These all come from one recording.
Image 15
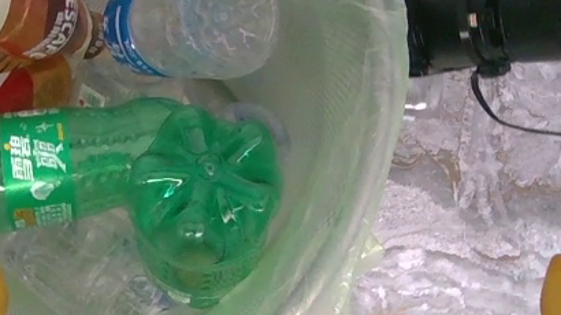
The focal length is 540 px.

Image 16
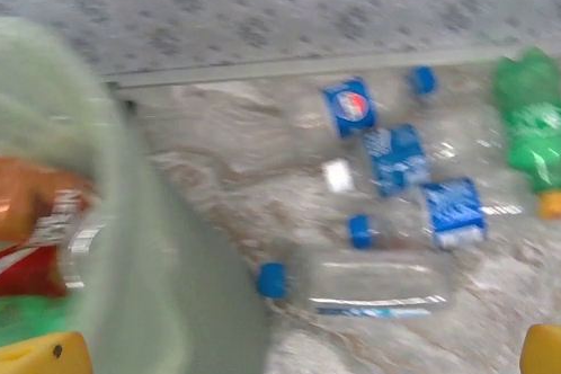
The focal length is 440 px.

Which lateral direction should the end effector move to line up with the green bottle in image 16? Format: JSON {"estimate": "right"}
